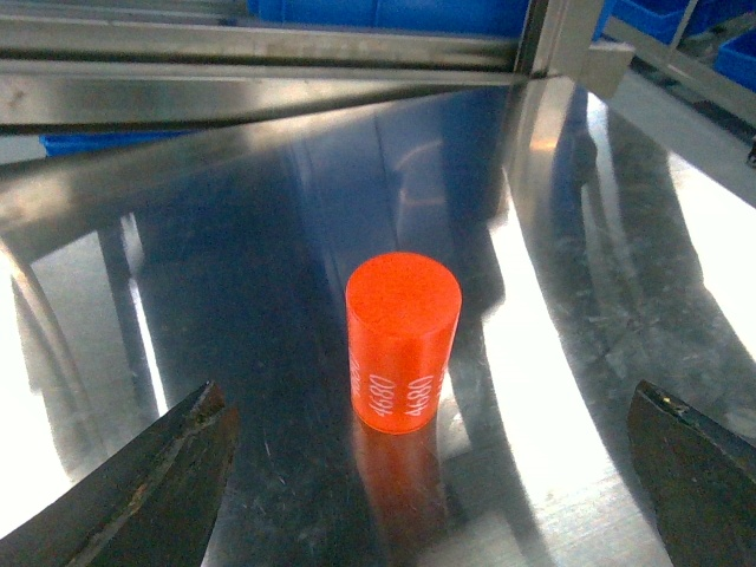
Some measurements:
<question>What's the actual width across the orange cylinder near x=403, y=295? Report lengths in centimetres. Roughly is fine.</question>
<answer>I'd estimate 4 cm.</answer>
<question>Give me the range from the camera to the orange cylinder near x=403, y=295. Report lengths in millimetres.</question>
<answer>It's roughly 200 mm from the lens.</answer>
